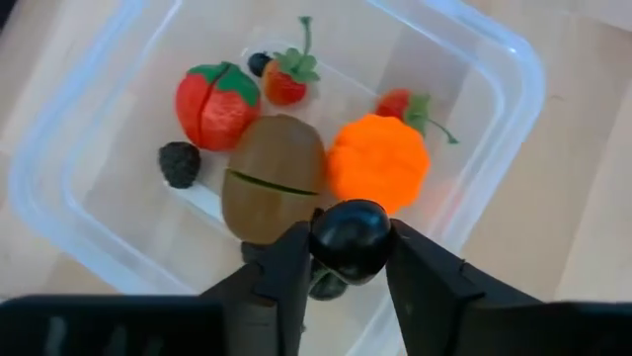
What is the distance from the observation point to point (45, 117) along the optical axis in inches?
9.18

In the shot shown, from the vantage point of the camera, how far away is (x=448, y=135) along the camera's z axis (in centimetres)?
21.3

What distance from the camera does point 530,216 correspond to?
0.668 feet

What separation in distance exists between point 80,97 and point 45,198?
0.08 m

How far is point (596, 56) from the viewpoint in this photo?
212 mm

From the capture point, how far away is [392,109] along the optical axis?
0.20 meters

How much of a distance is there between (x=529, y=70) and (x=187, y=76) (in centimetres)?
22.0

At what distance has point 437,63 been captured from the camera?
22.1 centimetres

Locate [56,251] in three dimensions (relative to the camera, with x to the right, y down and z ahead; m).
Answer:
(-0.183, 0.049, 0.221)

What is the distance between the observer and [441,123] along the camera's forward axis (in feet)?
0.71

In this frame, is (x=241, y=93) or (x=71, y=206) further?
(x=71, y=206)

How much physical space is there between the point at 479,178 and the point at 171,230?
21.0cm

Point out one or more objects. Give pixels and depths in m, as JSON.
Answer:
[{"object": "dark berry", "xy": [351, 237], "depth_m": 0.088}, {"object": "tupperware", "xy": [494, 59], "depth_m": 0.218}]

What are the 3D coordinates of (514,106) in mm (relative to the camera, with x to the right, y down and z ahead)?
(132, -50, 213)

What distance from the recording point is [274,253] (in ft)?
0.26

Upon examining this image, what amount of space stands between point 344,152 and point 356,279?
0.09 m
